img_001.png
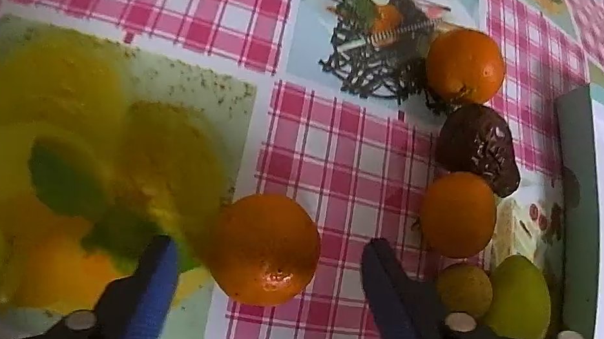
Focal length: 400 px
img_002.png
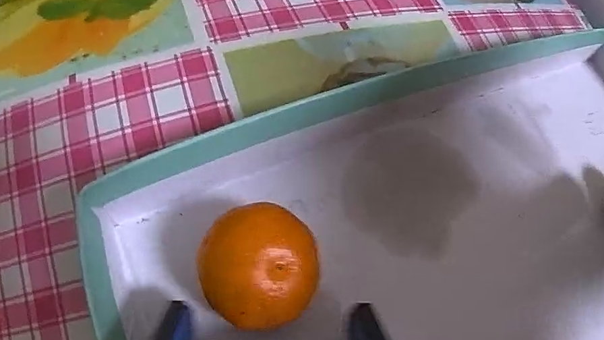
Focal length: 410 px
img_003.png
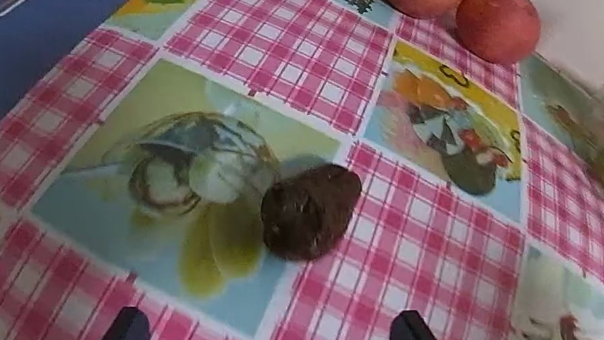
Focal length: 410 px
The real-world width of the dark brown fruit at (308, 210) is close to 1.5 inches.
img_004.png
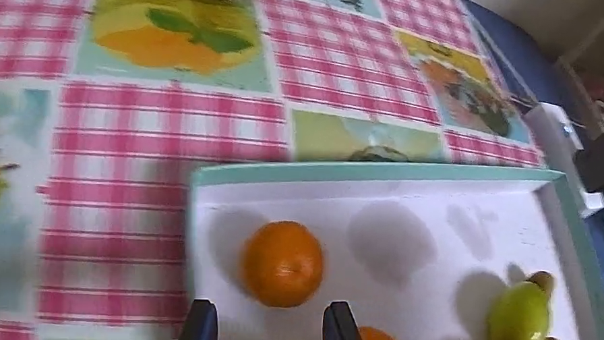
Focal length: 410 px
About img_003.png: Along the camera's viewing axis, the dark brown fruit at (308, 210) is 6.5 inches out.
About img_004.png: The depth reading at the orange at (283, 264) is 6.5 inches.
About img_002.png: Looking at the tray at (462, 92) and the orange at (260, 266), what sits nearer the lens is the orange.
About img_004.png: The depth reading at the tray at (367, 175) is 8.4 inches.
